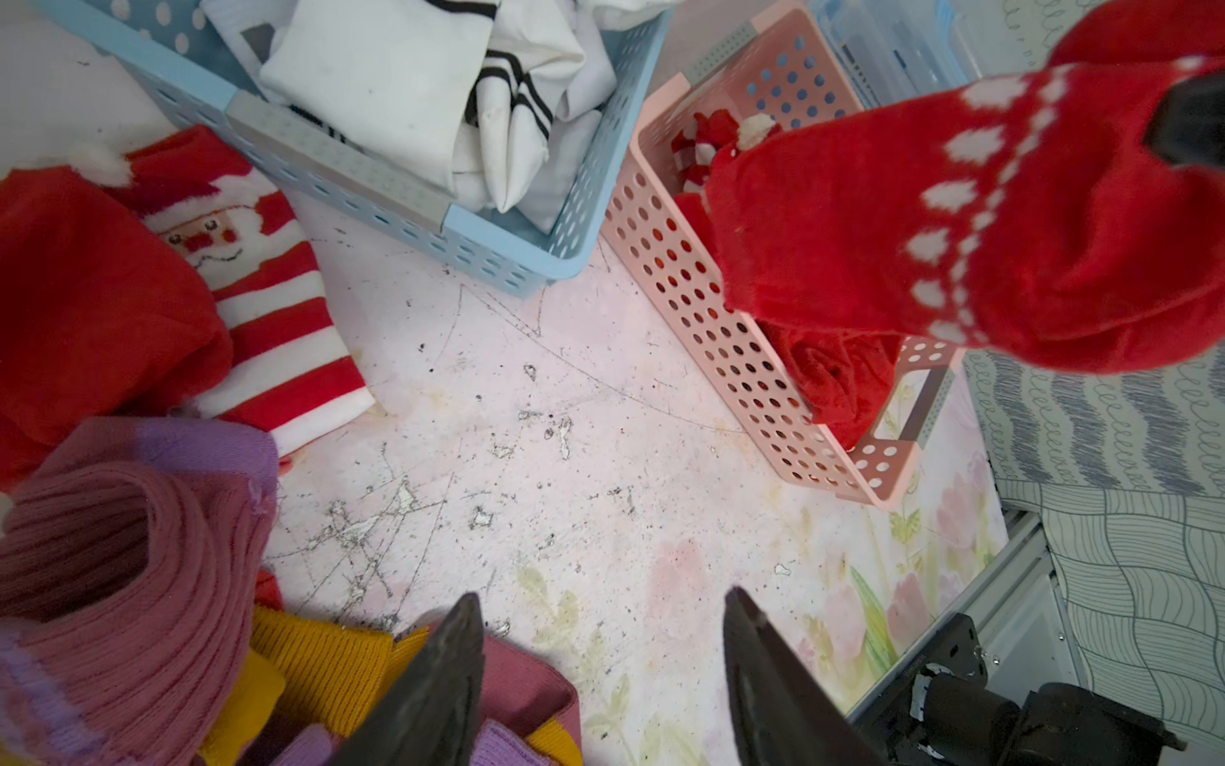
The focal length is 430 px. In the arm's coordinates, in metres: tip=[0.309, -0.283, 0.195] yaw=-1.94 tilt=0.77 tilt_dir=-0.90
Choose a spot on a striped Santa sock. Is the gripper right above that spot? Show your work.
Striped Santa sock: at (198, 193)
Going straight down, the gripper lands at: (469, 516)
Offset right in the picture: about -0.138 m
Offset up in the picture: about 0.151 m
Picture right, in the arm's axes = (cos(yaw), sin(yaw)) = (cos(-1.94), sin(-1.94)) = (-0.361, -0.933)
Picture up, in the arm's axes = (-sin(yaw), cos(yaw)) = (0.933, -0.361)
Move = offset right * picture right + offset up * picture up = -0.138 * (-0.361, -0.933) + 0.151 * (0.933, -0.361) = (0.191, 0.074) m
Target = tip + move = (0.309, -0.283) + (0.191, 0.074) = (0.500, -0.209) m
Distance to move = sqrt(0.191^2 + 0.074^2) = 0.205 m
Lined up (within 0.02 m)? 0.205 >= 0.02, so no
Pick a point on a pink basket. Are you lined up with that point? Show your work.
Pink basket: at (772, 70)
Going straight down, the gripper lands at: (469, 516)
Offset right in the picture: about 0.211 m
Offset up in the picture: about 0.320 m
Picture right, in the arm's axes = (cos(yaw), sin(yaw)) = (cos(-1.94), sin(-1.94)) = (-0.361, -0.933)
Picture up, in the arm's axes = (-sin(yaw), cos(yaw)) = (0.933, -0.361)
Move = offset right * picture right + offset up * picture up = 0.211 * (-0.361, -0.933) + 0.320 * (0.933, -0.361) = (0.222, -0.312) m
Target = tip + move = (0.309, -0.283) + (0.222, -0.312) = (0.531, -0.595) m
Distance to move = sqrt(0.222^2 + (-0.312)^2) = 0.383 m
Lined up (within 0.02 m)? 0.383 >= 0.02, so no
